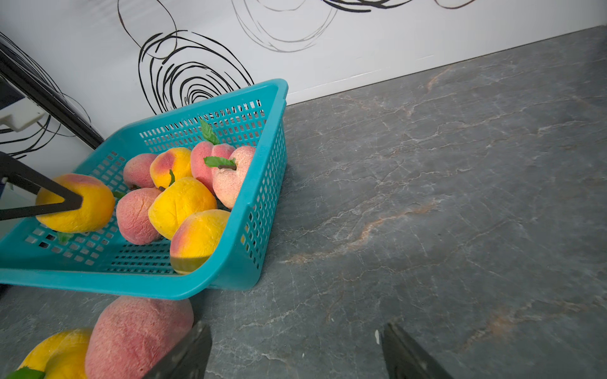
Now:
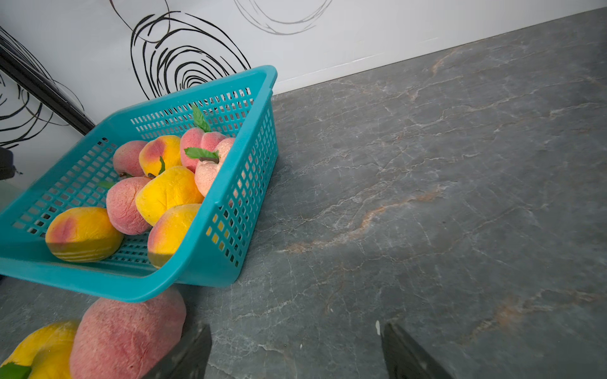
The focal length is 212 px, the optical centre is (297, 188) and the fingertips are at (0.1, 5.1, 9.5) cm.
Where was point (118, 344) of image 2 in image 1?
[130, 347]
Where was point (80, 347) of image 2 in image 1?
[95, 347]
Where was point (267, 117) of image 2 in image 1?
[280, 126]
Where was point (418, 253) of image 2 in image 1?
[415, 264]
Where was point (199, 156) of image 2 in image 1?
[218, 164]
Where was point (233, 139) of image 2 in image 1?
[250, 147]
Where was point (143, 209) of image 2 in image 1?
[154, 220]
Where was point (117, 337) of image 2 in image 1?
[130, 340]
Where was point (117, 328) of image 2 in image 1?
[130, 331]
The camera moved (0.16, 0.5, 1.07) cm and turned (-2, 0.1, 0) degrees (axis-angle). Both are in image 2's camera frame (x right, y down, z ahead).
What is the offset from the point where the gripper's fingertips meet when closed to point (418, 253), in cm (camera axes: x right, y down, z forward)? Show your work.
Match in image 1: (415, 264)
Lens distortion: small
Without the rotation = (415, 264) rotated by (2, -0.1, 0) degrees = (413, 256)
Shift in x = 413 − 418 = -5 px, too small to triangulate
Depth ≈ 18.4 cm
Right of the camera ≈ 10.5 cm
Down from the camera ≈ 5.3 cm
Offset = (right, down, depth) − fingertips = (10.5, 5.3, 18.4) − (0.1, 5.1, 9.5) = (10.4, 0.2, 8.9) cm
If I closed now, would that point be between the fingertips? no
